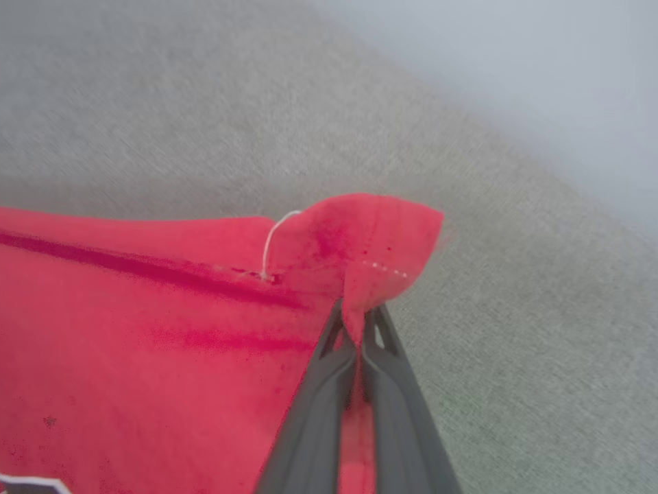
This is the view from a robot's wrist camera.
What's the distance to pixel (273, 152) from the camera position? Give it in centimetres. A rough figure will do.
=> 21cm
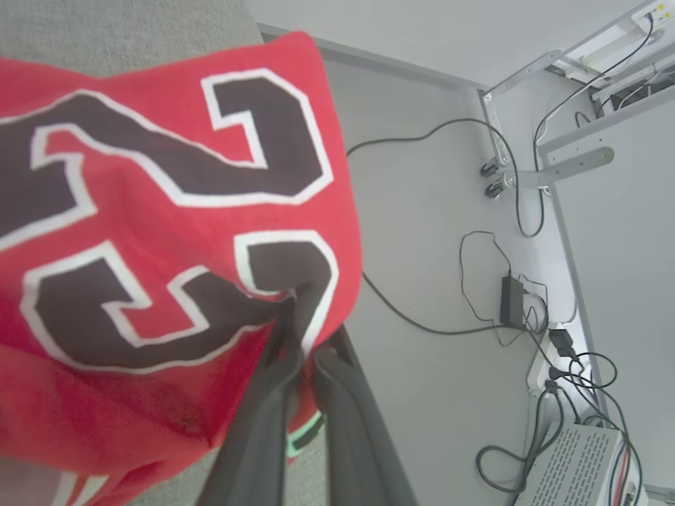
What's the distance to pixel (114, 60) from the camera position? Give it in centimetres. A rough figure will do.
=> 20cm
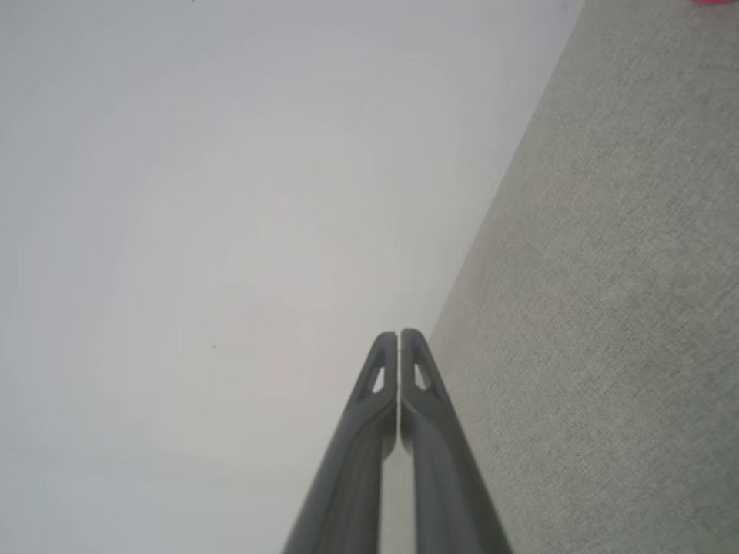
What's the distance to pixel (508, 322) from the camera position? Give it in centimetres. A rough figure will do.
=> 28cm
